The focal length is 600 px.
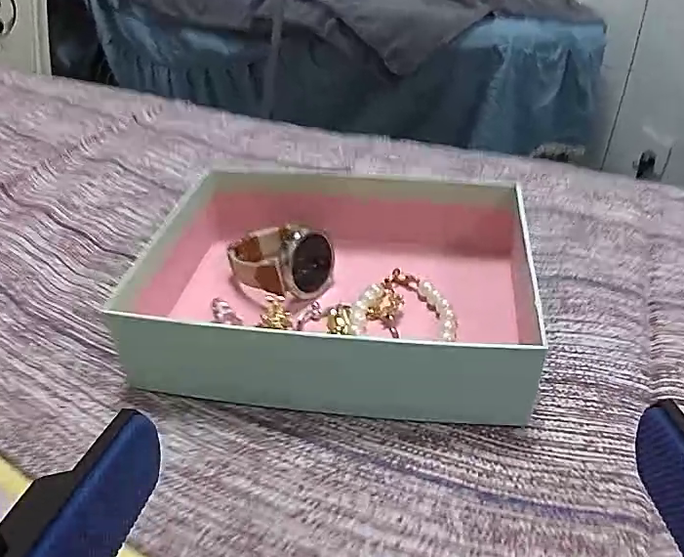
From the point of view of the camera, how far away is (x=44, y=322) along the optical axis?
0.323 m

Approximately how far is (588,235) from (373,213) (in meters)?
0.148

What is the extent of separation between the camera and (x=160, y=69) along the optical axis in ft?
4.435

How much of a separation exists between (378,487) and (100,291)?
211mm

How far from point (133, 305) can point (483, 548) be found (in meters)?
0.196

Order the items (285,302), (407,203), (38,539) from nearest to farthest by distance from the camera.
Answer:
1. (38,539)
2. (285,302)
3. (407,203)

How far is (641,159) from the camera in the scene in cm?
127.0

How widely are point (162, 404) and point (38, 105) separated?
1.486 ft

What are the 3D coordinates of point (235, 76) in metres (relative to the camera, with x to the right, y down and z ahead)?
(-0.218, -0.397, 1.136)

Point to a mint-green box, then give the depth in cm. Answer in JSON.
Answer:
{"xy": [322, 363], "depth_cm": 25.2}

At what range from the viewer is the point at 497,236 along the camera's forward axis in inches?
14.37

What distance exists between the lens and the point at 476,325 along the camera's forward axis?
0.319 metres

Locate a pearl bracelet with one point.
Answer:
[425,304]

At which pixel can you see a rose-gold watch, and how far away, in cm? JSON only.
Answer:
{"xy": [288, 259], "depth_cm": 32.3}

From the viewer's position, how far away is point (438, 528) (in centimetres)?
22.0

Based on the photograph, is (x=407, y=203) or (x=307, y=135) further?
(x=307, y=135)

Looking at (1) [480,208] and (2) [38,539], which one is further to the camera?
(1) [480,208]

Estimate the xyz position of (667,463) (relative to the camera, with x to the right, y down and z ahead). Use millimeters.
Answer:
(58, 35, 93)

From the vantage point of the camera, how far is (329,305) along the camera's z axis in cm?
33.9

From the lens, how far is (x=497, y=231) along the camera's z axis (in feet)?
1.193
